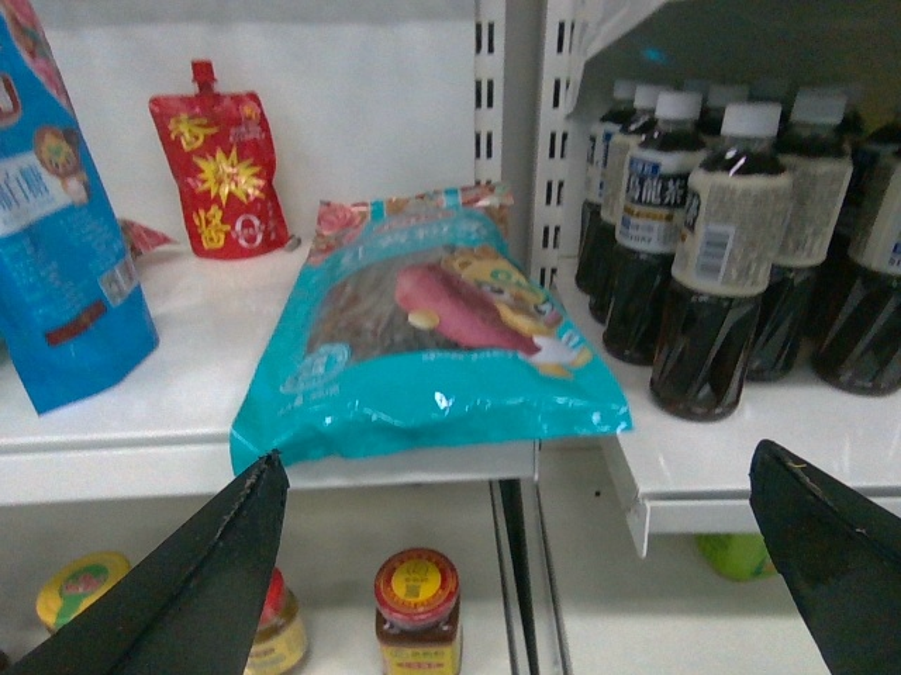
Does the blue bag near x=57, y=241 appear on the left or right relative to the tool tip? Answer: left
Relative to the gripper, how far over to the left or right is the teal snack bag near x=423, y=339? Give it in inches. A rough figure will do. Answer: 1 in to the left
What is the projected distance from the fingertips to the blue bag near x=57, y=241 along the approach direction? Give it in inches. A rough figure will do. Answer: roughly 9 in
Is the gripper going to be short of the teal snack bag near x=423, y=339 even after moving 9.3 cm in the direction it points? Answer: yes
